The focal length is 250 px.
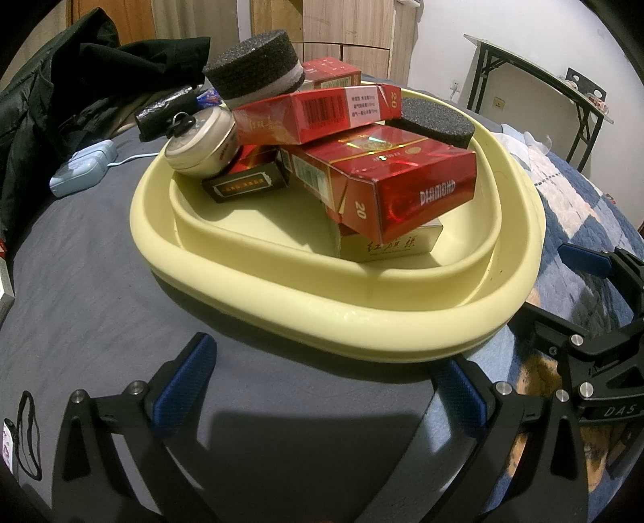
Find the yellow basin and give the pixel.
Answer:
[322,298]

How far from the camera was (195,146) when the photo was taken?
0.377ft

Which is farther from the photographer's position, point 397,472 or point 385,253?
point 385,253

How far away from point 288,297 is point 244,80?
0.15 m

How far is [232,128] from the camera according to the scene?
126 mm

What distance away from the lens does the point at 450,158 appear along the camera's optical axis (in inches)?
2.94

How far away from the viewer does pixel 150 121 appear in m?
0.21

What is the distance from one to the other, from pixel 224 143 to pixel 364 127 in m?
0.08

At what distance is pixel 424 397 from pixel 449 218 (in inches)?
4.28

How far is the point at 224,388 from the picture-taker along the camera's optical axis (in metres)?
0.09

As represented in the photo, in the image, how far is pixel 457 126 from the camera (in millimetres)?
133

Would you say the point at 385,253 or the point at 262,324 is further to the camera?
the point at 385,253

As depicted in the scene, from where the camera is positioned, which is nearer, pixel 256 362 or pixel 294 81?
pixel 256 362

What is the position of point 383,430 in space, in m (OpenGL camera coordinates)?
(0.027, -0.068, -0.083)

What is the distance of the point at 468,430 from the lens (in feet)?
0.20

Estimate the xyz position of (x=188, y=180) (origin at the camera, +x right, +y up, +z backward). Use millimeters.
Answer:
(-87, 57, -145)

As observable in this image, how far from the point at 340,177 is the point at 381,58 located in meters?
1.69

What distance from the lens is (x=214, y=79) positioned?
12.2 centimetres
